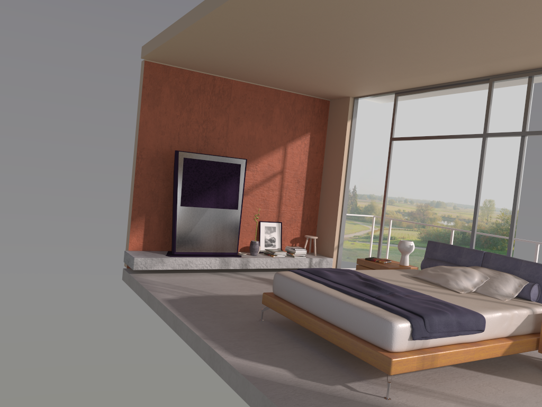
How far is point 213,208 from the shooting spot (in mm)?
7311

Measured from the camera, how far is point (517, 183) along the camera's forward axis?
569 centimetres

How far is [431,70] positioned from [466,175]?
64.7 feet

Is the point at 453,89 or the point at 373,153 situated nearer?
the point at 453,89

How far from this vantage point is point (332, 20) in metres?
4.62

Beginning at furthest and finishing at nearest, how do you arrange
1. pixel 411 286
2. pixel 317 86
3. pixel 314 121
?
1. pixel 314 121
2. pixel 317 86
3. pixel 411 286

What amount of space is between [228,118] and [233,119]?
0.32 feet

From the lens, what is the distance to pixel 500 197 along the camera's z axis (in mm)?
23851

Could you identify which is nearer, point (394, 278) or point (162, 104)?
point (394, 278)

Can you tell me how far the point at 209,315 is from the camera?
17.0 ft

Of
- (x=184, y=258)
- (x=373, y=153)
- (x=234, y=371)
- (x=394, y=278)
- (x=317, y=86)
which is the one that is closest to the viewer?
(x=234, y=371)

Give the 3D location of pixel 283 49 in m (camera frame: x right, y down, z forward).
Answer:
(0.15, -1.89, 5.75)

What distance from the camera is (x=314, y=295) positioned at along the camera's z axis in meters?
4.42

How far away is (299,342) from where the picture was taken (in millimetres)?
4569

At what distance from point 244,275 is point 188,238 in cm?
109

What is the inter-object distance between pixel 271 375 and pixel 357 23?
3.37 meters

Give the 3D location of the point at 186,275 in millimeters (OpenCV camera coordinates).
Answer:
(-1275, 1085, 7046)

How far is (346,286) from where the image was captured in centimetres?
458

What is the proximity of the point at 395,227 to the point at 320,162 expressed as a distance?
17.0 m

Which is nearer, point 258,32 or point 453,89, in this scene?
point 258,32

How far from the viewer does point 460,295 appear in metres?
4.75

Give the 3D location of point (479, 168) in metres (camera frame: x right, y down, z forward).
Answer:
(2.72, -0.45, 6.10)

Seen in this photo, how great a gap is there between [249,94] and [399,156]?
18101mm
